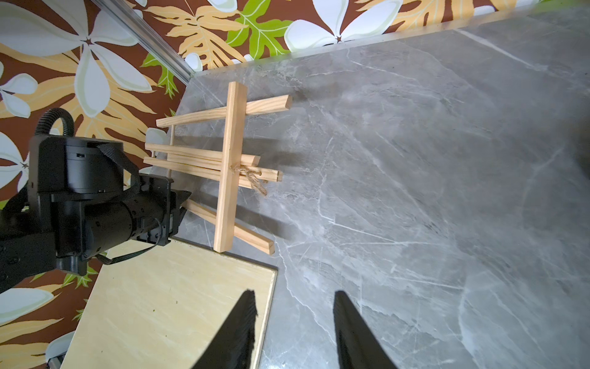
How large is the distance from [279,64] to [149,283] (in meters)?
0.486

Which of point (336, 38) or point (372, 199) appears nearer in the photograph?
point (372, 199)

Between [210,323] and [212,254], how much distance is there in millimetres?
95

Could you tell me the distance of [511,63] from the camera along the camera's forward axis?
256 mm

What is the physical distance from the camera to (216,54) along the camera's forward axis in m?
0.548

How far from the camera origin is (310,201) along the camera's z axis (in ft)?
1.022

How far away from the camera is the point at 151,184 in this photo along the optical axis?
318mm

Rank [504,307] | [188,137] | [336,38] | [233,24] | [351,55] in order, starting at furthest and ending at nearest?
[188,137] → [233,24] → [336,38] → [351,55] → [504,307]

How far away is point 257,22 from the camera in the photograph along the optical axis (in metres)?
0.433

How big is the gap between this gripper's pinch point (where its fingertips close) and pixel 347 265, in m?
0.185

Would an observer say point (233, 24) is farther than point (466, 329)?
Yes

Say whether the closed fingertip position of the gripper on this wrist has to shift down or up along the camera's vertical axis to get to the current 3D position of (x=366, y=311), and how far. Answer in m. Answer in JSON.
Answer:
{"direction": "down", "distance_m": 0.086}

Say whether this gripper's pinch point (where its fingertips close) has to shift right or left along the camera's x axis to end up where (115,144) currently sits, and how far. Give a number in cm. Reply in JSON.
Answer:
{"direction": "left", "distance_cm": 19.8}

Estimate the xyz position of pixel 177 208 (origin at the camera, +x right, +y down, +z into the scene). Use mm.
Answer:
(-190, 38, 337)

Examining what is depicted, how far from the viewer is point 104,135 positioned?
0.495m

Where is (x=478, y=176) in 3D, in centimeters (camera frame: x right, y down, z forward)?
(20.9, -0.8, 23.3)

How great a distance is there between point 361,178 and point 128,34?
2.135ft

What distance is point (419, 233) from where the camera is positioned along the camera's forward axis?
240 mm

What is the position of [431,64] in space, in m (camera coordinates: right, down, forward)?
(0.200, -0.161, 0.300)

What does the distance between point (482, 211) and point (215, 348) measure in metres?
0.278

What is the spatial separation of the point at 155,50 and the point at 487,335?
80.8 centimetres

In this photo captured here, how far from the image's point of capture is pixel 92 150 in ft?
0.695

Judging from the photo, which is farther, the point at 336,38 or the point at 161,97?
the point at 161,97

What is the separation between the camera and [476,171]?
0.773 feet

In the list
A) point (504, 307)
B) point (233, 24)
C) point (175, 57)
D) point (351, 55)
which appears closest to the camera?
point (504, 307)

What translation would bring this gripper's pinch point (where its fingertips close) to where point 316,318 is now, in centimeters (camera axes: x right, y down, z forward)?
(2.8, 10.5, 16.2)

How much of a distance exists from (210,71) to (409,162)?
55.4 cm
